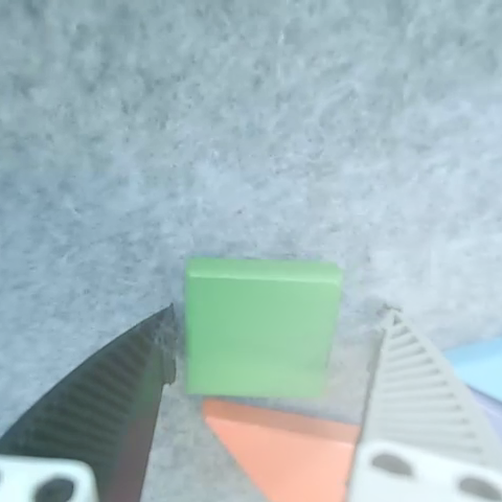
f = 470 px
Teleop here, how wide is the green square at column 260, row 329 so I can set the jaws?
3.4 cm
